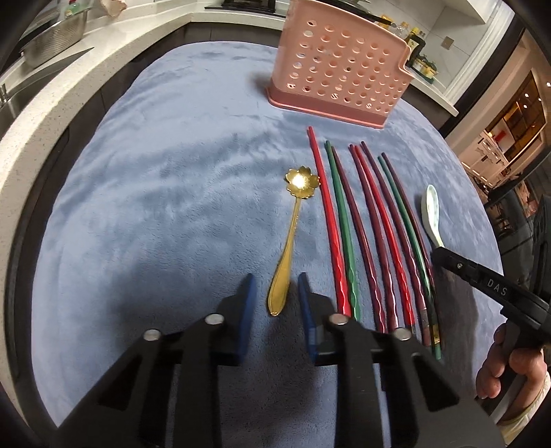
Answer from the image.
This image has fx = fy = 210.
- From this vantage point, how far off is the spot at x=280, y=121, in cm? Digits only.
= 21.6
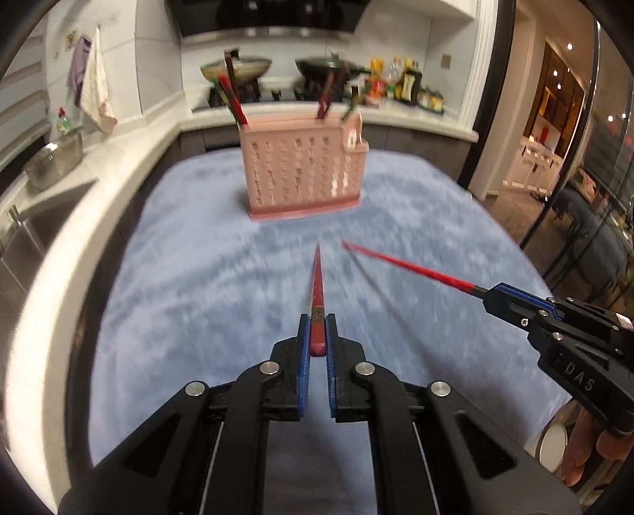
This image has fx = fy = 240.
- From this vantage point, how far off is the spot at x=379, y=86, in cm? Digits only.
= 104.7
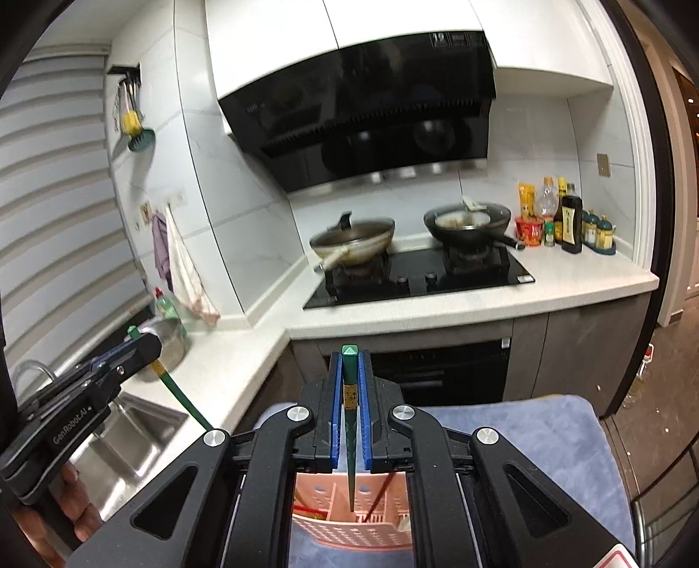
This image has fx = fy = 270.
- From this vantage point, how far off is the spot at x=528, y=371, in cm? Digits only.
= 72.6
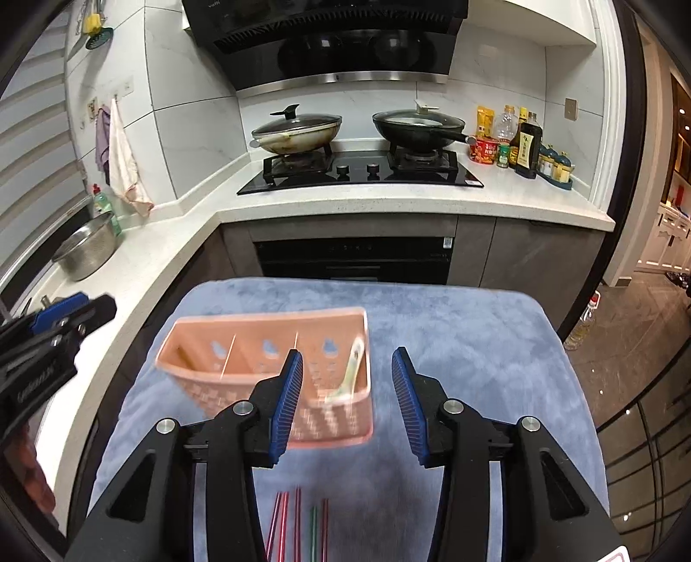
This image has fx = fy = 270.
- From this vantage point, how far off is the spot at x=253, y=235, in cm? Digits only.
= 74.8
